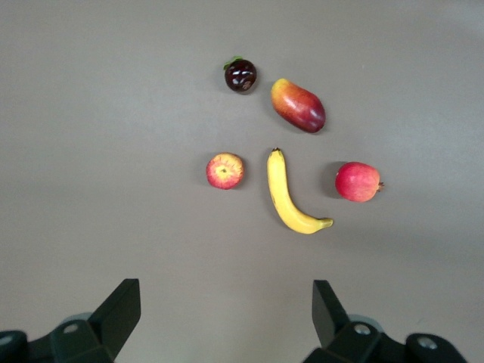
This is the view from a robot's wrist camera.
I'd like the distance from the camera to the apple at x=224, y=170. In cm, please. About 54.8 centimetres
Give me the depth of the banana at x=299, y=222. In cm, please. About 57.7 centimetres
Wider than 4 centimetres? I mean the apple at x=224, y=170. Yes
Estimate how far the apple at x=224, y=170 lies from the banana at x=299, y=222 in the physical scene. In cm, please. About 18.1 centimetres
